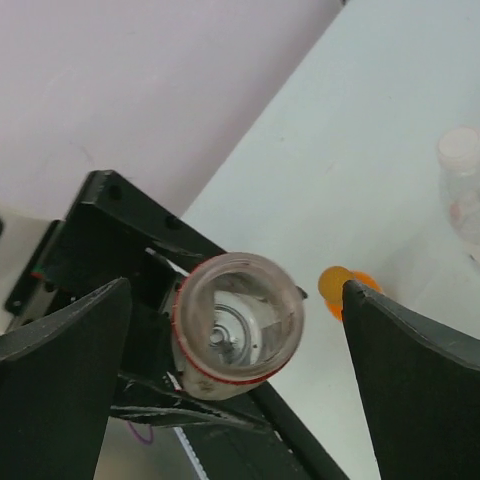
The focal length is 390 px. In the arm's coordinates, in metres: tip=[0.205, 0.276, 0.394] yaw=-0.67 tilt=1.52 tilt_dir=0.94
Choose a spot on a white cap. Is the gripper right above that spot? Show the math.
White cap: pixel (461, 149)
Going straight down, the gripper lands at: (455, 431)
Gap right in the image: about 0.097 m
Gap up in the image: about 0.147 m
Image right, in the arm's axes = (cos(yaw), sin(yaw)) = (cos(-0.67), sin(-0.67)) = (0.784, -0.621)
Image up, in the arm's axes = (-sin(yaw), cos(yaw)) = (0.621, 0.784)
Move = gap right * image right + gap up * image up = 0.097 * (0.784, -0.621) + 0.147 * (0.621, 0.784) = (0.167, 0.055) m
Goal = tip + move = (0.205, 0.276) + (0.167, 0.055) = (0.372, 0.331) m
Distance to move = sqrt(0.167^2 + 0.055^2) = 0.176 m
Lined up (within 0.02 m)? 0.176 >= 0.02, so no
